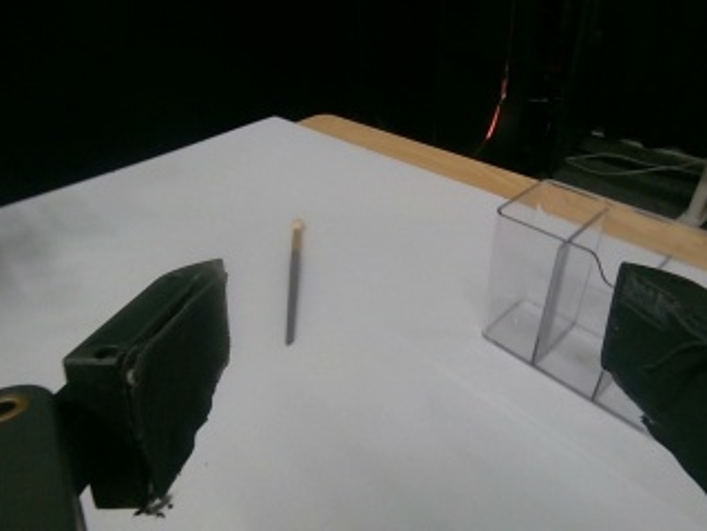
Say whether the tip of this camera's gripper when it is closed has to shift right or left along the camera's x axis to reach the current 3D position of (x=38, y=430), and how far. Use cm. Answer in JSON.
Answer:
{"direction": "left", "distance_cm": 5.0}

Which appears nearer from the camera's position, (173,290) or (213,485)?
(173,290)

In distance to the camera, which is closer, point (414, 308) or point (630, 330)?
point (630, 330)

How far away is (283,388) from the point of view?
1.026 feet

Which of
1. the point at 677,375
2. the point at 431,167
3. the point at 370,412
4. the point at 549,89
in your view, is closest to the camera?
the point at 677,375

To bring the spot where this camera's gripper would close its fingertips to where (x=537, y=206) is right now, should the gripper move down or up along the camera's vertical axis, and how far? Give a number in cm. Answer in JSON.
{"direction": "up", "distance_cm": 4.5}

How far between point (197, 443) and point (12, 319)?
0.694 ft

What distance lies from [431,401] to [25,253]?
402mm

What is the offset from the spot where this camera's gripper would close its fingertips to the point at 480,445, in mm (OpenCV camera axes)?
(60, 96, 159)

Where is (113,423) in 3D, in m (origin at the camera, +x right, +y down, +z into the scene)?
(-0.033, 0.022, 0.066)

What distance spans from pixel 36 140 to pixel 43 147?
0.053 ft

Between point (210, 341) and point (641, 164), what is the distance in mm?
2213

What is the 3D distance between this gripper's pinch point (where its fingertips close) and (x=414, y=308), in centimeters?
26.0

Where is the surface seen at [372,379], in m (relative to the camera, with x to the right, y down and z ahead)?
(0.013, 0.074, 0.314)

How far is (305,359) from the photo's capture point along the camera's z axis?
1.088 ft

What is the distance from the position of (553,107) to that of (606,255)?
1.628 meters

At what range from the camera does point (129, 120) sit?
1.071 metres

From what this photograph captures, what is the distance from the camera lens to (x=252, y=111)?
4.421 feet

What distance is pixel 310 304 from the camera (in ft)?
1.241

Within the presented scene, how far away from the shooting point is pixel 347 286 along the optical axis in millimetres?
394

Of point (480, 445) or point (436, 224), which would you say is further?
point (436, 224)

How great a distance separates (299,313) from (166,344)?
0.299 m

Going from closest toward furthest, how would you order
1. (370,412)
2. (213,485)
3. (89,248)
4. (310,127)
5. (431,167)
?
(213,485)
(370,412)
(89,248)
(431,167)
(310,127)

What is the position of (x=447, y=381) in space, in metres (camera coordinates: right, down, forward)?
(0.061, 0.075, 0.309)

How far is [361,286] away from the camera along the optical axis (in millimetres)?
393

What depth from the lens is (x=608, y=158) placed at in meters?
1.966

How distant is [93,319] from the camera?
0.377m
